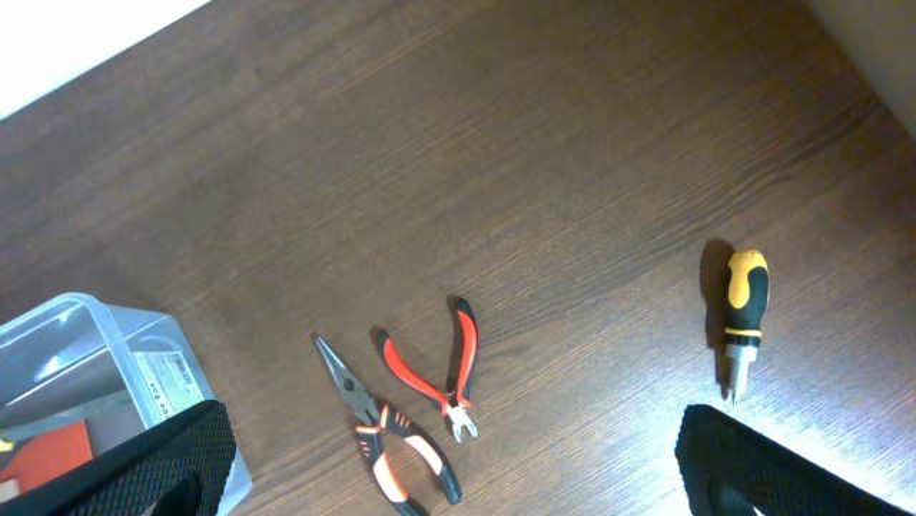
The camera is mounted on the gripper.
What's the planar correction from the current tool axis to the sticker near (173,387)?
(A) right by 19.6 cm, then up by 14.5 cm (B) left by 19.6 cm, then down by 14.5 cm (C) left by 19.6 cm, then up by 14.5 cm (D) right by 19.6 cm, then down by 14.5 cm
B
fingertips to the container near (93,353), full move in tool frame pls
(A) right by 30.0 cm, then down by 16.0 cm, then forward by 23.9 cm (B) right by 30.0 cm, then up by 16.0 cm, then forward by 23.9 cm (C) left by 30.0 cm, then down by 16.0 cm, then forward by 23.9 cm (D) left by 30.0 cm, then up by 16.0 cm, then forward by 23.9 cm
C
